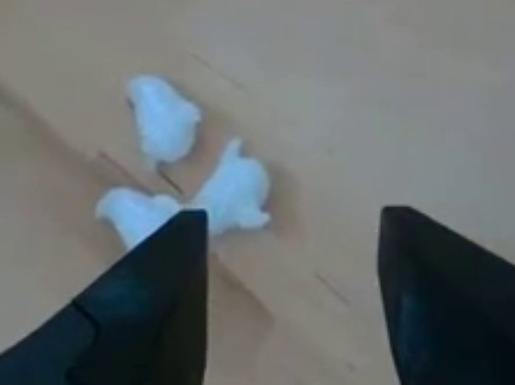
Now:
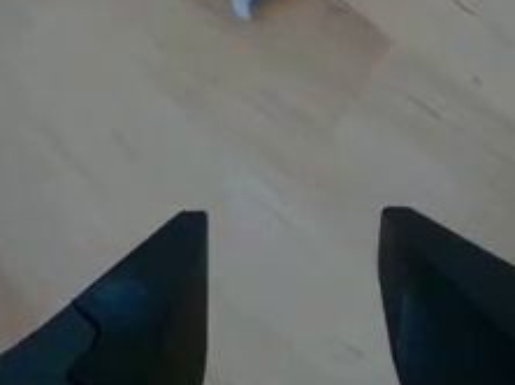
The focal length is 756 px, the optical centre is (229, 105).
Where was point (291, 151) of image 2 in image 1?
out of view
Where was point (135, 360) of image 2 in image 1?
on the gripper
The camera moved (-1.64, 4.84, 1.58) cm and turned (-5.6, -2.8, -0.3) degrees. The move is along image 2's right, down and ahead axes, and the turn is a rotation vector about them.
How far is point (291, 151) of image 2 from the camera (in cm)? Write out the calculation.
Same point in image 1: out of view, so can't triangulate
Estimated depth ≈ 18.2 cm
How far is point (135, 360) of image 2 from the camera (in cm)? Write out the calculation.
Same point in image 1: it moves with the camera, so can't triangulate
Estimated depth ≈ 6.3 cm
